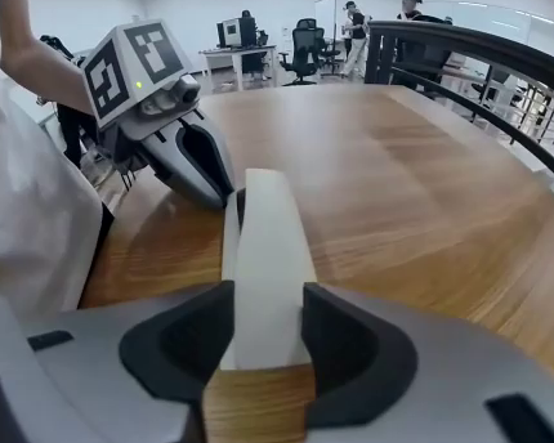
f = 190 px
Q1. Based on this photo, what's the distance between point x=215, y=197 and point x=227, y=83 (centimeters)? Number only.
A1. 442.1

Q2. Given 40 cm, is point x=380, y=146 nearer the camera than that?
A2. yes

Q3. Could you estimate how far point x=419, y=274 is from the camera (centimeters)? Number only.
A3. 16.0

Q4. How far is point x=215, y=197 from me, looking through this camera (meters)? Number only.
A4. 0.194

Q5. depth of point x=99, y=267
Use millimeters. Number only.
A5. 171

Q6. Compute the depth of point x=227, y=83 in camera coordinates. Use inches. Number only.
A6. 133.5

